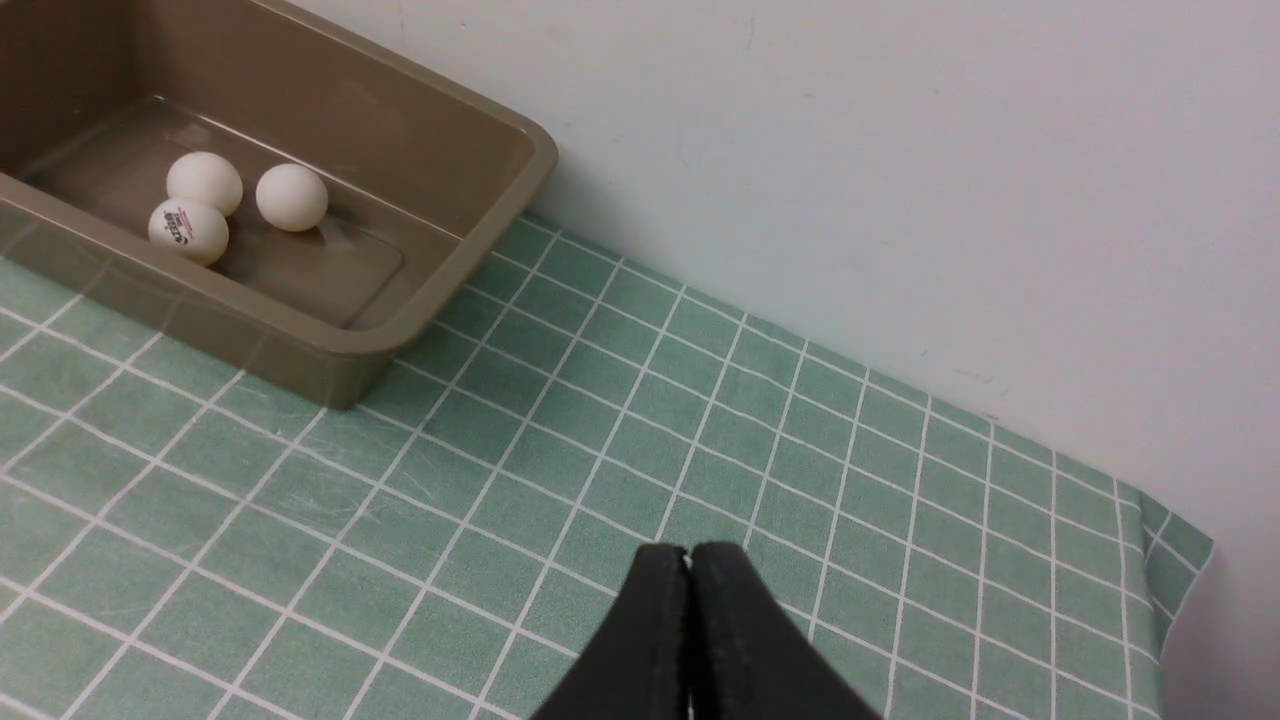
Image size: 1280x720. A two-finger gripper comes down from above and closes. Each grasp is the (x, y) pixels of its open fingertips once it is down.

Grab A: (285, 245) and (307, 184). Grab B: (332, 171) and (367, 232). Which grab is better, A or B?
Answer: A

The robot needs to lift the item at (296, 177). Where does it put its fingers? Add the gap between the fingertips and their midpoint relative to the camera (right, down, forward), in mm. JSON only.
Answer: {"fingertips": [[251, 177], [316, 255]], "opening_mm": 76, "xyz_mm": [-230, -98, 557]}

